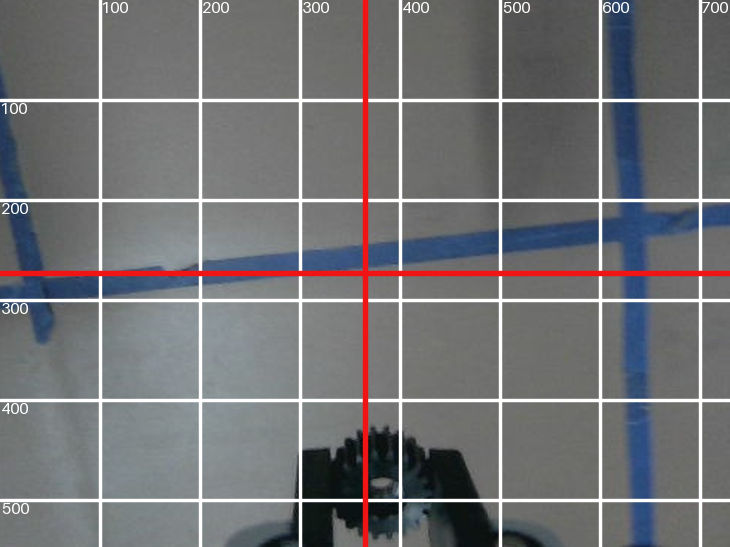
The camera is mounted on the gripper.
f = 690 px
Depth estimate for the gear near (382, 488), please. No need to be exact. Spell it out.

One hundred forty-four millimetres.

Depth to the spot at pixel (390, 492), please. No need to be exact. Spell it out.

One hundred forty-four millimetres.

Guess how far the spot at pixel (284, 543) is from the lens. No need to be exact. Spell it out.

One hundred seventeen millimetres.

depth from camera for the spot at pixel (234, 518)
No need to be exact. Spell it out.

Three hundred twelve millimetres.

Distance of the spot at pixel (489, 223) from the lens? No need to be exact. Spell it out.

Two hundred eighty-one millimetres.

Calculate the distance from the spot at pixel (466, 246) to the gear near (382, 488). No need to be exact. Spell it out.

One hundred fifty-four millimetres.

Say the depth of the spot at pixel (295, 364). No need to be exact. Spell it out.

Two hundred ninety-four millimetres.

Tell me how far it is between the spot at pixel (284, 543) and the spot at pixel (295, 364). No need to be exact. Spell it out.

One hundred seventy-nine millimetres.

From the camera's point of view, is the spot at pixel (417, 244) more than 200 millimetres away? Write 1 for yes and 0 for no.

1

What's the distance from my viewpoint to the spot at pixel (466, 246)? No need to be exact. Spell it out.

Two hundred eighty-four millimetres.

